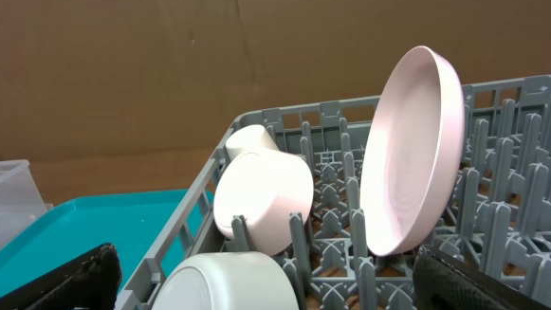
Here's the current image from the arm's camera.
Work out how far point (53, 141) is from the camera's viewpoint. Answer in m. around 0.754 m
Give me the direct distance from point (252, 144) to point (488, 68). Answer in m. around 0.431 m
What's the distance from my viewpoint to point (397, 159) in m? around 0.304 m
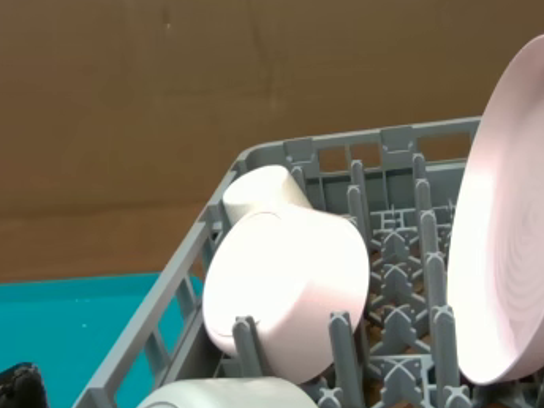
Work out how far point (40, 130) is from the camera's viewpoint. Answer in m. around 0.693 m
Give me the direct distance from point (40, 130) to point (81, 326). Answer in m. around 0.339 m
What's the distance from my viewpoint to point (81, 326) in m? around 0.464 m
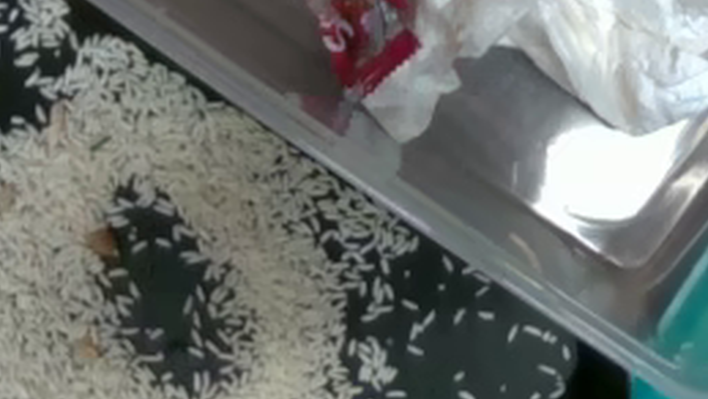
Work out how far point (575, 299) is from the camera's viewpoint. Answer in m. around 0.217 m
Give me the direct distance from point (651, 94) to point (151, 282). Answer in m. around 0.184 m
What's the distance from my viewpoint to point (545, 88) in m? around 0.300 m
